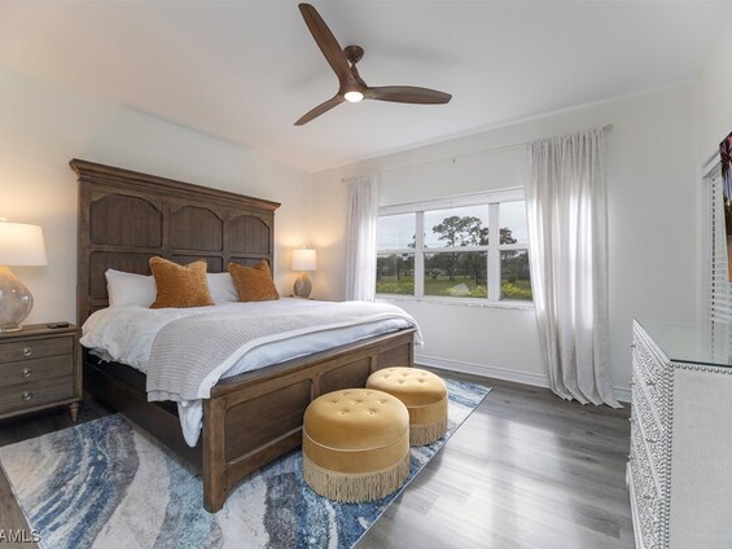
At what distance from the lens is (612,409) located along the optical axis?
2769 mm

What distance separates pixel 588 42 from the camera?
86.8 inches

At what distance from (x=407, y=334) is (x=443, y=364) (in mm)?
1219

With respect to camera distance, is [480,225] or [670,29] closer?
[670,29]

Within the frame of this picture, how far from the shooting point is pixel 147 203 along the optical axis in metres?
3.25

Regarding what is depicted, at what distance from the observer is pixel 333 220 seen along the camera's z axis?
15.8ft

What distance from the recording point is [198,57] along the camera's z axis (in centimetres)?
238

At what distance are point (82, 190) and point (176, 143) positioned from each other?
3.45 feet

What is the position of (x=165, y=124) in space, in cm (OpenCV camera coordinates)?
(-205, -153, 344)

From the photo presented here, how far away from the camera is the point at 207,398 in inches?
60.1

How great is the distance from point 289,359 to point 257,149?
321 centimetres

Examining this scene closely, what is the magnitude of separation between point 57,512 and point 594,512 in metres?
2.51

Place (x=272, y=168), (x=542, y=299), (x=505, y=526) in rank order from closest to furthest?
(x=505, y=526), (x=542, y=299), (x=272, y=168)

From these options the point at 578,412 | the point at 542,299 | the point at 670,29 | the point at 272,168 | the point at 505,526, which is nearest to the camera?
the point at 505,526

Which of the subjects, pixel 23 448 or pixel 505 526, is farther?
pixel 23 448

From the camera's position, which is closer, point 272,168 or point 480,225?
point 480,225

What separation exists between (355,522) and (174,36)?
2.98 m

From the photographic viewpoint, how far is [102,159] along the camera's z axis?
3.04 meters

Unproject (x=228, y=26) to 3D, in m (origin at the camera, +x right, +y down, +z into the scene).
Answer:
(-0.85, -1.54, 2.09)

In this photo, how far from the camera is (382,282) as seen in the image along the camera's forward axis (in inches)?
177

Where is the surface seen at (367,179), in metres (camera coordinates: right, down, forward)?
(0.02, -1.24, 4.38)

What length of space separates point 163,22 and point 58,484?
268cm

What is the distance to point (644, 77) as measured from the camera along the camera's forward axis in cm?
261
